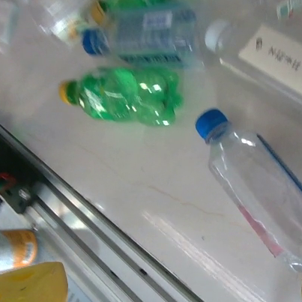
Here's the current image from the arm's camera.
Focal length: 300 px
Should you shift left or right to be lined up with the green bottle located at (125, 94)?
Left.
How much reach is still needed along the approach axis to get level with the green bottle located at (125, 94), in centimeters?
~24.5 cm.
